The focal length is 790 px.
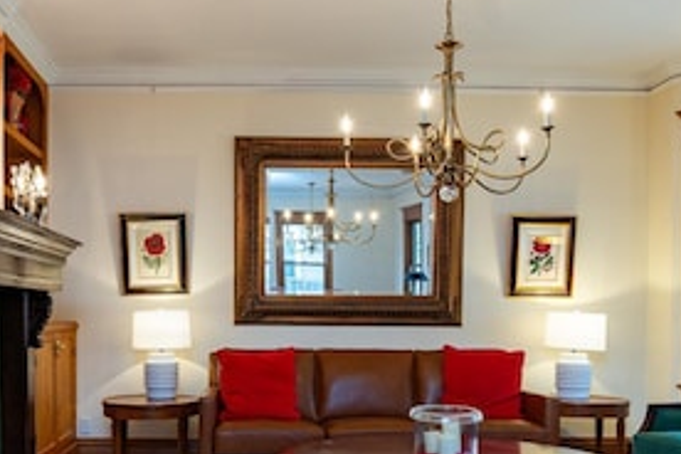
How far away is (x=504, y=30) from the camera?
5013 mm

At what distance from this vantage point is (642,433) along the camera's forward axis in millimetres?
4705

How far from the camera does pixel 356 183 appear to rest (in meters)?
5.71

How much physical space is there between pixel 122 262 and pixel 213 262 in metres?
0.64

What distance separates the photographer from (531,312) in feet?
19.1

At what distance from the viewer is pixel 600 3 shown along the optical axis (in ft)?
15.2

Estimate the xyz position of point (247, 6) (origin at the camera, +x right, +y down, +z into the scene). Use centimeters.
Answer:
(-53, -122, 447)

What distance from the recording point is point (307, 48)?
5247 mm

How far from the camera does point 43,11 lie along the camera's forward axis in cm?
443

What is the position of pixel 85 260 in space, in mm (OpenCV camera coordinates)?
(-1812, 235, 5408)

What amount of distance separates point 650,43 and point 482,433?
268 centimetres

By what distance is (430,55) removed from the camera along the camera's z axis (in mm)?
5511

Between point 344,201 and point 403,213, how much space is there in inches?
17.1

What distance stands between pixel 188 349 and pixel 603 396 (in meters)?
2.95

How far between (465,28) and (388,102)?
961 mm

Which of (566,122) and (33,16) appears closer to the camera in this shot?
(33,16)

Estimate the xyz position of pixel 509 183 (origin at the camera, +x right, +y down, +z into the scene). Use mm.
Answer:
(1196, -298, 5920)

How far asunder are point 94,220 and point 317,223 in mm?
1577

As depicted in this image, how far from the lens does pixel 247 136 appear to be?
562 cm

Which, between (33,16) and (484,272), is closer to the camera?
(33,16)
